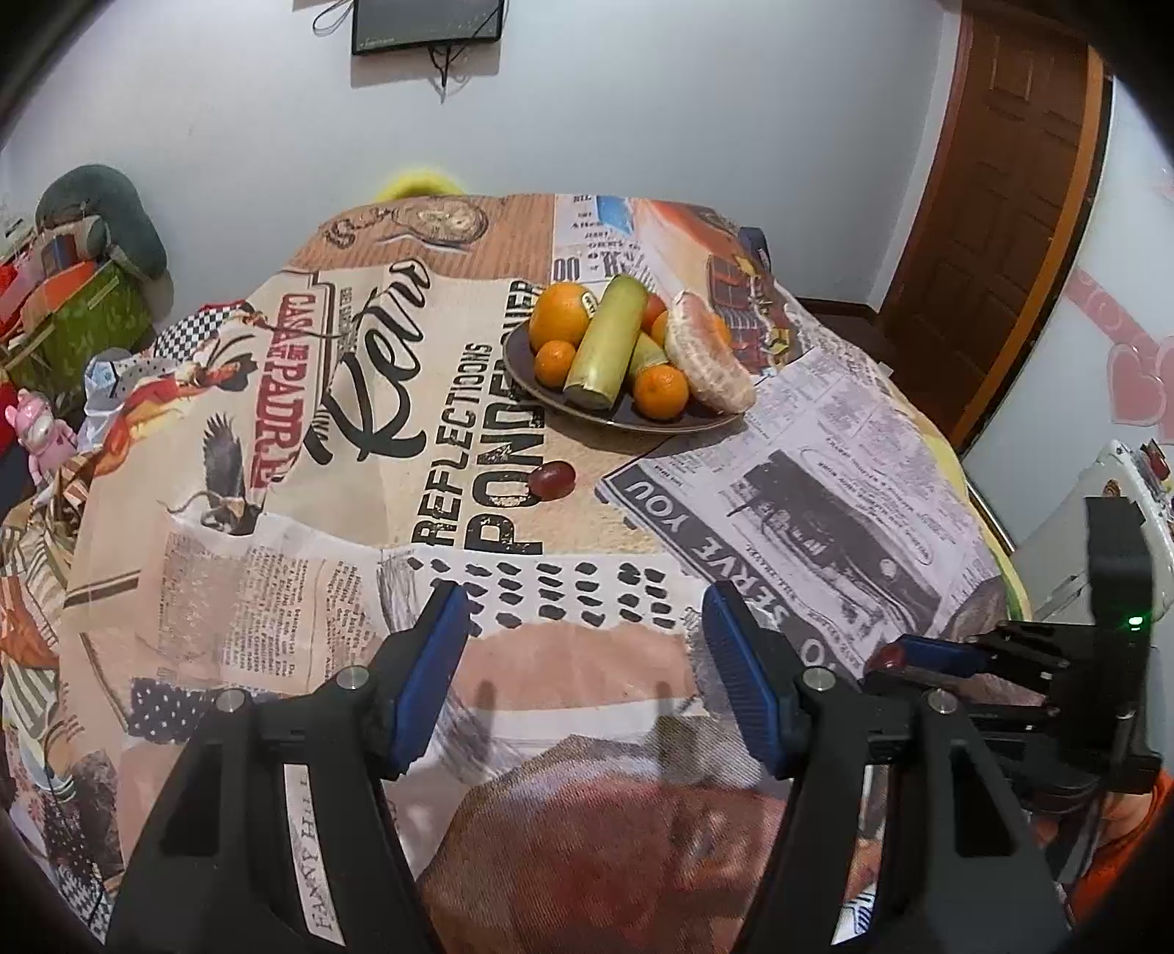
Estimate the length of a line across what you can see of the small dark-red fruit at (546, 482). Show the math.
Real span ≈ 2.9 cm
Edges: (528, 487), (576, 474)
Apparent span = √((576 - 528)² + (487 - 474)²) = 50 px
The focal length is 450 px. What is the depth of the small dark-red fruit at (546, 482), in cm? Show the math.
Distance = focal length · real span / apparent span = 450 · 2.9 / 50 = 26.1 cm
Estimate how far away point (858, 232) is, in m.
1.565
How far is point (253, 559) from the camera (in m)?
0.182
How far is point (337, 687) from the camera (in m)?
0.071
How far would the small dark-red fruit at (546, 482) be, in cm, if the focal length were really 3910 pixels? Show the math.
Distance = focal length · real span / apparent span = 3910 · 2.9 / 50 = 226.8 cm
